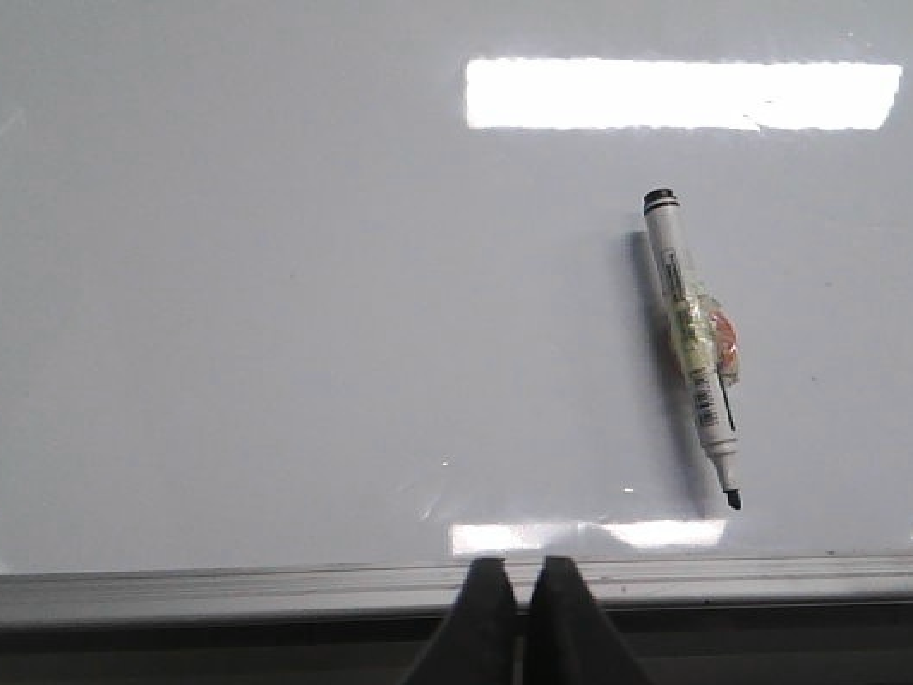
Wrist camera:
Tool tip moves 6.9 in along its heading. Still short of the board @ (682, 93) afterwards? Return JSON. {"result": true}
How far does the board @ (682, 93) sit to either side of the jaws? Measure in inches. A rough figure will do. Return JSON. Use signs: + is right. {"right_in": 3}
